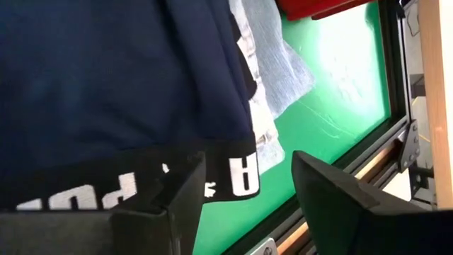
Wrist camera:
- the black frame rail at pixel 367,152 fingertip range: 23.5 centimetres
